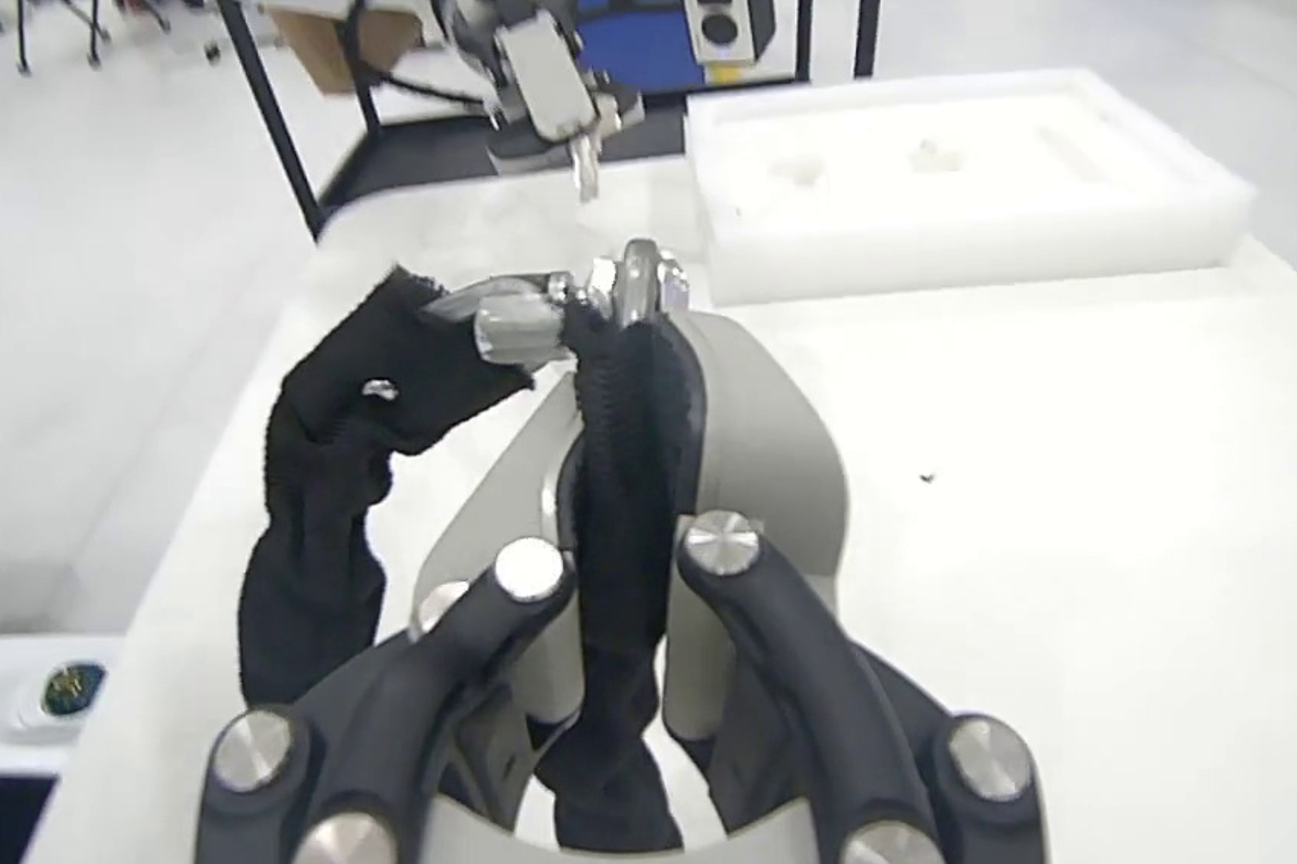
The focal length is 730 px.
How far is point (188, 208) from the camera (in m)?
1.971
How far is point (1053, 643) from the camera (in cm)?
25.4
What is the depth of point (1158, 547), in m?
0.277
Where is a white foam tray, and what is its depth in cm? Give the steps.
Position in the image: (1015, 174)
Edges: (700, 201), (1214, 161)
Size in the image = sqrt((1214 - 700)^2 + (201 - 161)^2) = 516 px
True size ≈ 29.7 cm
Depth = focal length * true size / size in the image = 730 * 29.7 / 516 = 42.0 cm
